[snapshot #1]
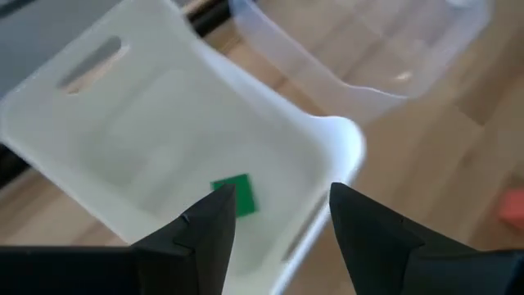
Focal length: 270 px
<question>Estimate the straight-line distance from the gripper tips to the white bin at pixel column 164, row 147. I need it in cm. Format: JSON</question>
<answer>{"estimate_cm": 16.4}</answer>
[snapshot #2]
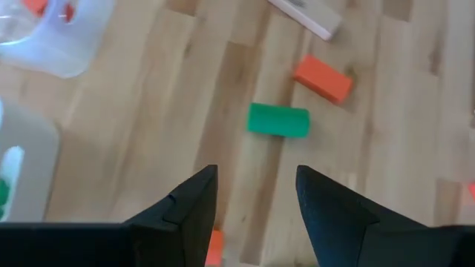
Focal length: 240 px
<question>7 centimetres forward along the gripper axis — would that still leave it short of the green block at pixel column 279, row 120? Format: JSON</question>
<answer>{"estimate": true}</answer>
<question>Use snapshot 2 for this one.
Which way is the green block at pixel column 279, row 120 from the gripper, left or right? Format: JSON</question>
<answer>{"estimate": "right"}</answer>
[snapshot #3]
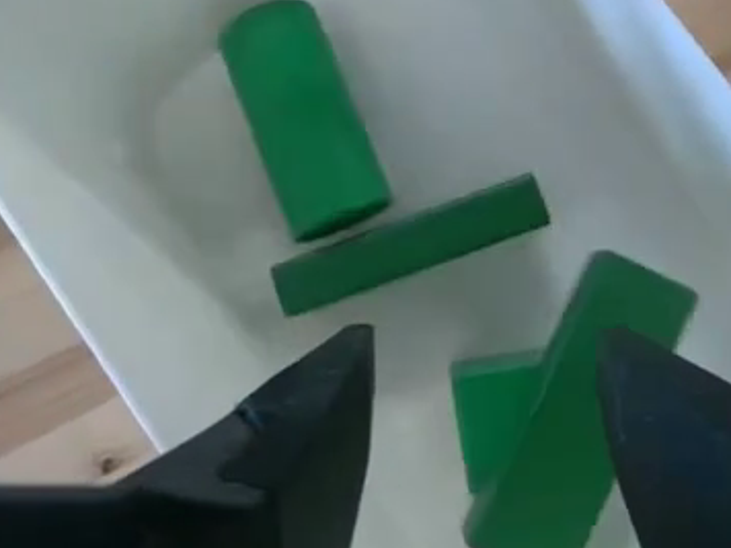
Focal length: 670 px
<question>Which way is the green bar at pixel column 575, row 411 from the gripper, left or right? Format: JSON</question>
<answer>{"estimate": "right"}</answer>
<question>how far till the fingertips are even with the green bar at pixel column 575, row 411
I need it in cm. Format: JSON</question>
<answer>{"estimate_cm": 2.8}</answer>
